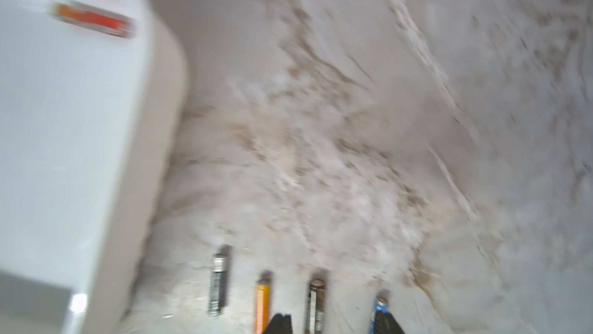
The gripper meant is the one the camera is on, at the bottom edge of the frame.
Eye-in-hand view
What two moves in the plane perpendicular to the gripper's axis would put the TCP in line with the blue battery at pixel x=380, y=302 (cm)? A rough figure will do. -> 4 centimetres right and 9 centimetres down
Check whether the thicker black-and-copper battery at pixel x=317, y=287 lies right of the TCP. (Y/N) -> N
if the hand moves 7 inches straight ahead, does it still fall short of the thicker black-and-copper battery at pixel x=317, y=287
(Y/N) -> N
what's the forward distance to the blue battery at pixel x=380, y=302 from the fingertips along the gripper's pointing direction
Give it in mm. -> Approximately 82 millimetres
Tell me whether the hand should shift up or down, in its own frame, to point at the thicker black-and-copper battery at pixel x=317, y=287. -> Down
